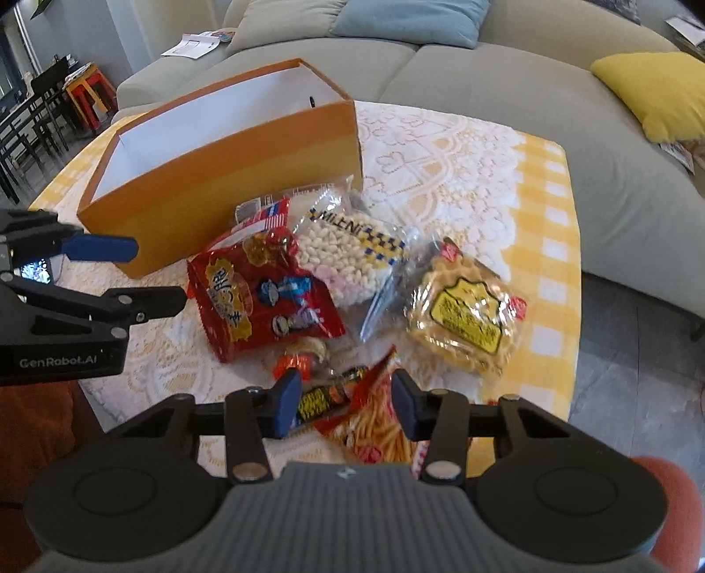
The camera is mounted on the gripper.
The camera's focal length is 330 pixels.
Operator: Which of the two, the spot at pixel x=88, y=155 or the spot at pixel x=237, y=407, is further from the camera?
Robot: The spot at pixel x=88, y=155
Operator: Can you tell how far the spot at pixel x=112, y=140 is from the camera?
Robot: Approximately 33.2 centimetres
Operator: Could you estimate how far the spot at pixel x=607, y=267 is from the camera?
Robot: Approximately 52.7 centimetres
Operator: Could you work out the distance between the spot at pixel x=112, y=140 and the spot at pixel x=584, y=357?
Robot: Approximately 98.3 centimetres
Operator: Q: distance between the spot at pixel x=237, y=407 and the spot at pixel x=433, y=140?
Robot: Approximately 43.8 centimetres
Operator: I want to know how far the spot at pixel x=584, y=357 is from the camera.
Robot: Approximately 61.2 centimetres
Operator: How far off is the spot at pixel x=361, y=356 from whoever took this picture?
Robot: Approximately 25.2 centimetres
